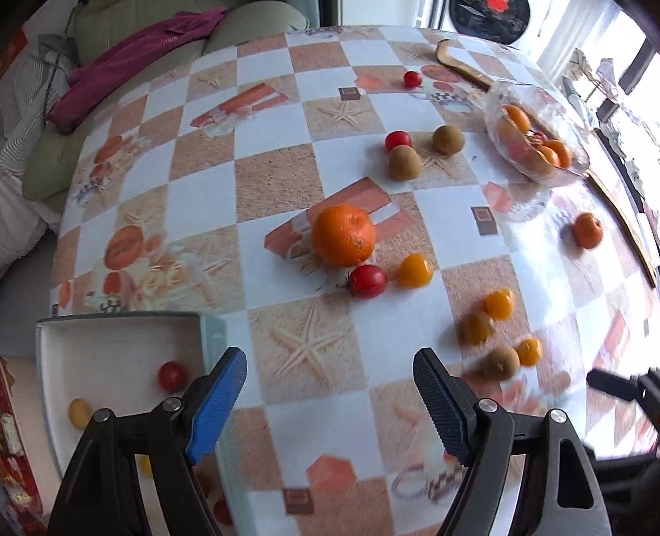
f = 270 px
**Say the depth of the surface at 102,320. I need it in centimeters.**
16.1

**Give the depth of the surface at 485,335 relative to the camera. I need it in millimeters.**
141

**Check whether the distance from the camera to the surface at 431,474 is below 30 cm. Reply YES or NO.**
YES

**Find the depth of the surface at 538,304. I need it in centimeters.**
16.1

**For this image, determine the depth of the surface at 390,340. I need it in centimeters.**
15.9

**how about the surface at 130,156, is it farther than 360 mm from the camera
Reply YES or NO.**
NO

